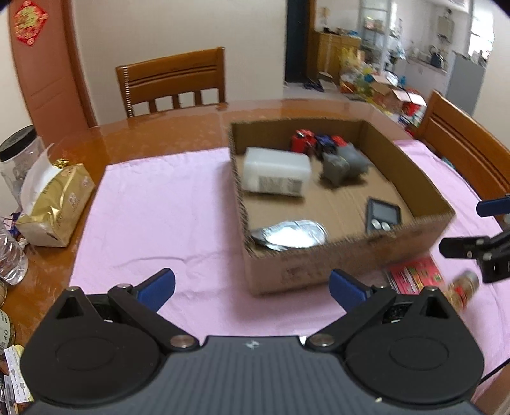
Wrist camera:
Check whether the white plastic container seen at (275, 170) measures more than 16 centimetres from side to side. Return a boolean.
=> false
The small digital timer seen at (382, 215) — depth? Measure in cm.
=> 27.1 centimetres
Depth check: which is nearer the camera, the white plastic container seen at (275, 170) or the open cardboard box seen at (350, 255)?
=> the open cardboard box
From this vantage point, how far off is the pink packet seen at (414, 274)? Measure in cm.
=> 22.8 centimetres
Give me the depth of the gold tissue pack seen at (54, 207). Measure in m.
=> 0.245 metres
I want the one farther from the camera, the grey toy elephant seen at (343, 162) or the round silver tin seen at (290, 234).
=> the grey toy elephant
